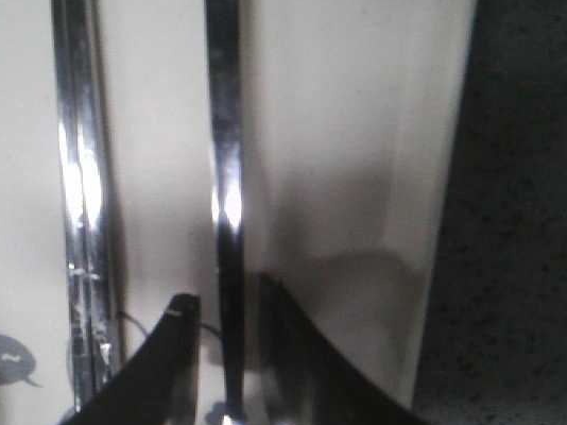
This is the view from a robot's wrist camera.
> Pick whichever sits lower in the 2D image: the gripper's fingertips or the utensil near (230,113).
The gripper's fingertips.
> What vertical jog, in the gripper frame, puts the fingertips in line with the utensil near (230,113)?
Up: 4.6 centimetres.
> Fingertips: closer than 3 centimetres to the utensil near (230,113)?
No.
